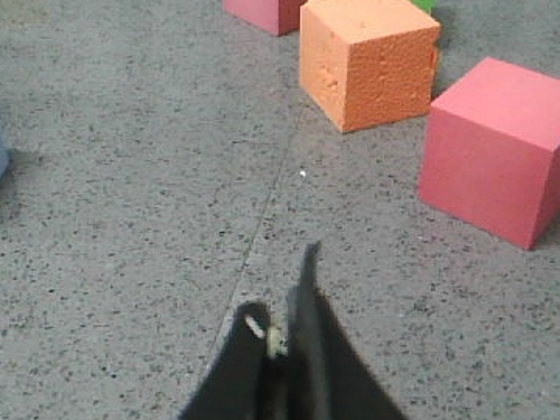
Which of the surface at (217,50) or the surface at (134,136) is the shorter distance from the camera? The surface at (134,136).
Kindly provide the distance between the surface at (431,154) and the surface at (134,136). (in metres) 0.175 metres.
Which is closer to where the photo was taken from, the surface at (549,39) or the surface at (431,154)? The surface at (431,154).
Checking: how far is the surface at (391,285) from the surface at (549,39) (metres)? 0.279 metres.
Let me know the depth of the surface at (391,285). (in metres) 0.358 metres.
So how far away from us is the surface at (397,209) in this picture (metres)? 0.399 metres.
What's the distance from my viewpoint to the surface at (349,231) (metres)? 0.386 metres.
